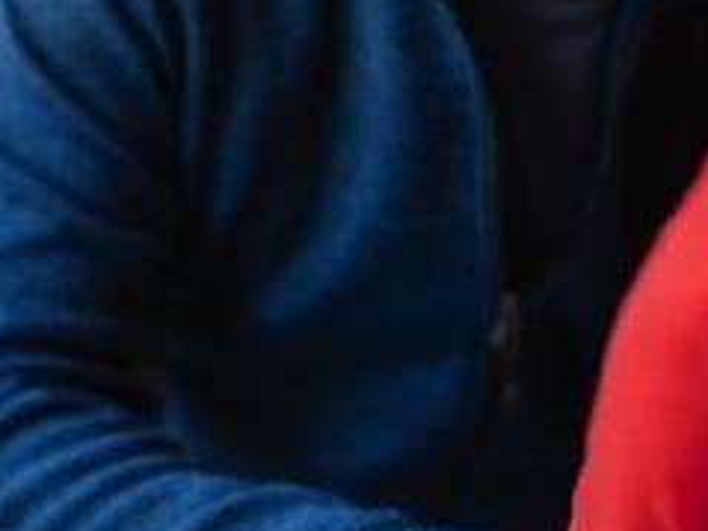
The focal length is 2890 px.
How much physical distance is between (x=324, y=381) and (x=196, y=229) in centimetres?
11

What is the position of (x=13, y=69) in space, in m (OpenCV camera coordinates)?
(-0.17, -0.10, 1.42)

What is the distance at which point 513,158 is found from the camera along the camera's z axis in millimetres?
1490

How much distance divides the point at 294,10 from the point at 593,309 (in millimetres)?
229

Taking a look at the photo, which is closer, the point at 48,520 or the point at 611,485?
the point at 611,485

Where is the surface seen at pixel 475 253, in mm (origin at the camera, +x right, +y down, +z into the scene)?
(62, -6, 1470)

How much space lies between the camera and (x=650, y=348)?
800 millimetres

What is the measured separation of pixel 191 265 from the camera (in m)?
1.49

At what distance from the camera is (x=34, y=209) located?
1394mm

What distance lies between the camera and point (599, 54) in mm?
1508

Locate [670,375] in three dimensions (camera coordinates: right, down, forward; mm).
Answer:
(88, 30, 797)

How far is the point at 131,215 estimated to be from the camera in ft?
4.66

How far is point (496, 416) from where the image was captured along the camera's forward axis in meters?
1.51

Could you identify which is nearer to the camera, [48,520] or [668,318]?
[668,318]

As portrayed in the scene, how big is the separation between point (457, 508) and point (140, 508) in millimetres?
267

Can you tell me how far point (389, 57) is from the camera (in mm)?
1447

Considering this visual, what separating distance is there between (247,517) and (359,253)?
0.23 metres

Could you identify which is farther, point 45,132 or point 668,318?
point 45,132

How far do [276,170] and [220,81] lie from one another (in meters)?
0.06

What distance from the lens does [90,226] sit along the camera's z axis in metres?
1.40

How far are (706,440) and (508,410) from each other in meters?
0.70
